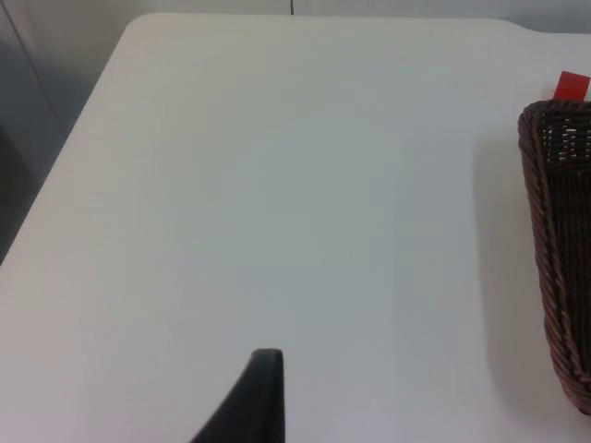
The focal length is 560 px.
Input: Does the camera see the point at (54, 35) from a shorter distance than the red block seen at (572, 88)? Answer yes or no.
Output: no
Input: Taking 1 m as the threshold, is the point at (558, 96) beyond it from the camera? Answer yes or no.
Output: no
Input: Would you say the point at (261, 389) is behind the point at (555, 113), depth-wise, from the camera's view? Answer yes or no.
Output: no
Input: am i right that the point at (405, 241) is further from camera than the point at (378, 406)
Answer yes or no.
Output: yes
